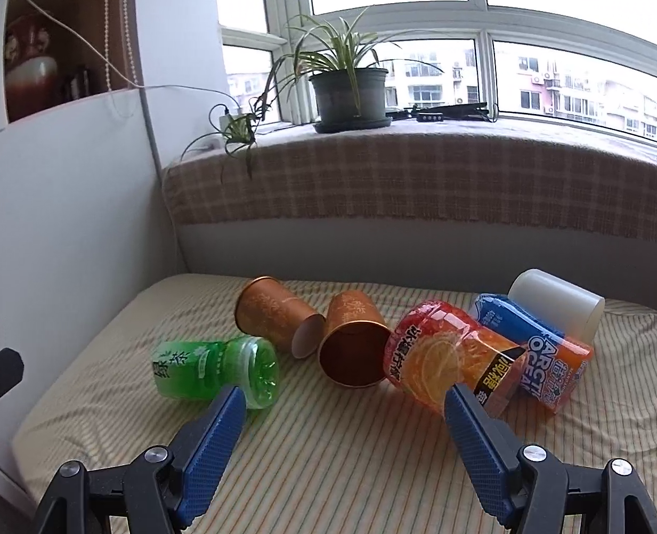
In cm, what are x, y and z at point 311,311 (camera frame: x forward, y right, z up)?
(32.4, -1.7, -4.4)

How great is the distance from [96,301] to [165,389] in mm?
362

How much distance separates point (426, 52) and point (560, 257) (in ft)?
3.130

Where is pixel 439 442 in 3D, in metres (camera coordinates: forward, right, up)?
(0.221, 0.087, -0.137)

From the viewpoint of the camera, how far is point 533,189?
395mm

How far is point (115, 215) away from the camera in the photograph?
1.757 ft

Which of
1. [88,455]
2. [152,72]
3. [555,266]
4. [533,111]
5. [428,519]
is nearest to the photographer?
[428,519]

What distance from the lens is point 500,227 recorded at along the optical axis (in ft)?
1.441

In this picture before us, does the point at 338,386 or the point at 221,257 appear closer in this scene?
the point at 338,386

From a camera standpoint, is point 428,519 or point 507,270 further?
point 507,270

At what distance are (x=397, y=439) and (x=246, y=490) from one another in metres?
0.127

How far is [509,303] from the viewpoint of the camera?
266 mm

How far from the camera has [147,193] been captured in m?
0.606

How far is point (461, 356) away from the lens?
206 mm

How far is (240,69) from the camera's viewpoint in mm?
935

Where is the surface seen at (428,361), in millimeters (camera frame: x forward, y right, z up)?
(218, 71, -66)

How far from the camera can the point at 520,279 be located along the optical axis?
29.8 centimetres

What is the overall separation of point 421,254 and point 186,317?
368mm

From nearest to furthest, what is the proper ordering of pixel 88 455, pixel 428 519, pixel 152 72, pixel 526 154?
pixel 428 519 < pixel 88 455 < pixel 526 154 < pixel 152 72

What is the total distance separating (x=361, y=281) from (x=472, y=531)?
1.446 ft

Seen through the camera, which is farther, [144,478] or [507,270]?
[507,270]

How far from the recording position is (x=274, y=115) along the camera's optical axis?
1161 mm

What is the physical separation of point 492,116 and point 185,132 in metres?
0.743
